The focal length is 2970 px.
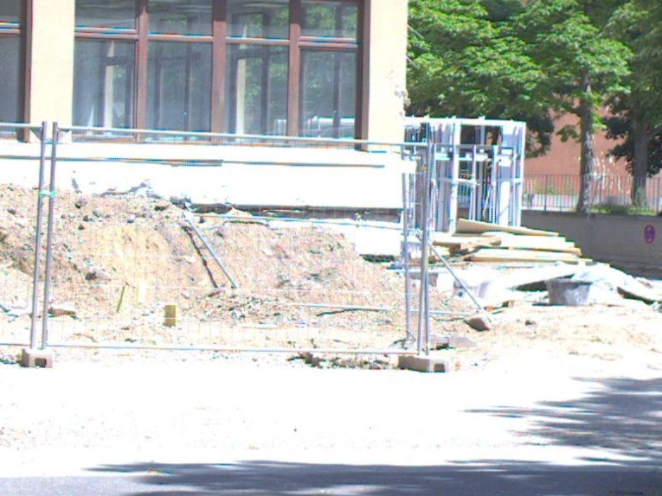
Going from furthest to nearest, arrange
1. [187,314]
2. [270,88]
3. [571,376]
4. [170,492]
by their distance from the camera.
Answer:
[270,88] → [187,314] → [571,376] → [170,492]

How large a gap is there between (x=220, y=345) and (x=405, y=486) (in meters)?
12.4

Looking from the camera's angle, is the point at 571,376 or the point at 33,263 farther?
the point at 33,263

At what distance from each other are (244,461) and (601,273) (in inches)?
1245

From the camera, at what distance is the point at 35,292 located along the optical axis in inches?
1268

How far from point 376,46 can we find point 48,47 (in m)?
5.67

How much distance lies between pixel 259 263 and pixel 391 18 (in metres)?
13.5

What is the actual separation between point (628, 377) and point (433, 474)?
1027 centimetres

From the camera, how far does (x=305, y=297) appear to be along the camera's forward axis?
1361 inches

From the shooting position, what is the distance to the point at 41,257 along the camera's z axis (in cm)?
3394

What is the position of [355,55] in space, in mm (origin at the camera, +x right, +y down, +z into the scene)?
(390, -3086, 47819)

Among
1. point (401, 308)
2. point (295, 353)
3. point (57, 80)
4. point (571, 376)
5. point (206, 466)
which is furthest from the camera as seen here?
point (57, 80)

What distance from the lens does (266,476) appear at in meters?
16.2

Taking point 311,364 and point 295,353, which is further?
point 295,353

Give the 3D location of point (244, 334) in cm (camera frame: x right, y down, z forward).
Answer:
(-91, 91, 3115)

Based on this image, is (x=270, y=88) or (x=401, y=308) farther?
(x=270, y=88)

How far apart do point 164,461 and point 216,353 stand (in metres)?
10.8

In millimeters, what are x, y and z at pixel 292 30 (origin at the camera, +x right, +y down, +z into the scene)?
(-608, -3416, 46751)

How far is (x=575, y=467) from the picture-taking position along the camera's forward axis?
17403 mm

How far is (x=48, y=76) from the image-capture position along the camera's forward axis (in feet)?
148

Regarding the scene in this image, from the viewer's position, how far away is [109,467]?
16.2 meters

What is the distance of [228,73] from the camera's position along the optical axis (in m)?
53.1

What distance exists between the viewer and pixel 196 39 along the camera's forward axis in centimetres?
4628
